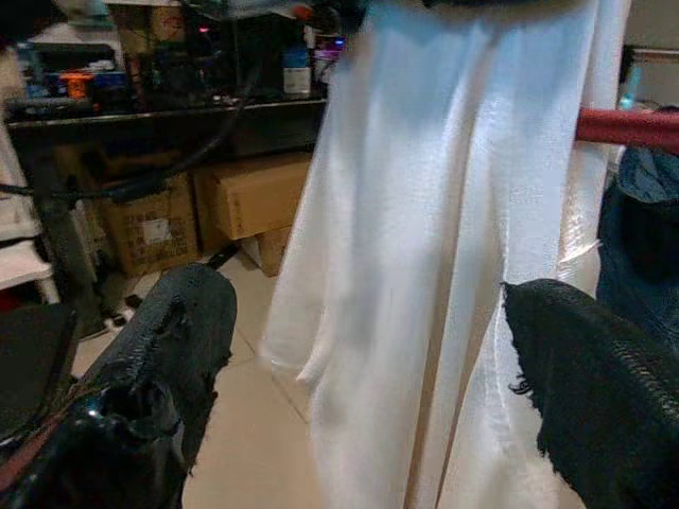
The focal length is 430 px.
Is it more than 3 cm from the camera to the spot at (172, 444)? Yep.
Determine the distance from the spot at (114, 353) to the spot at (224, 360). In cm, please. 3.1 cm.
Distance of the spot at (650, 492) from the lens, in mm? 58 mm.
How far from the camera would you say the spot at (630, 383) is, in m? 0.063 m.
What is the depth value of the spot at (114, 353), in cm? 6.4 cm.
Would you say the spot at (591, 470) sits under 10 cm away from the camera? Yep.
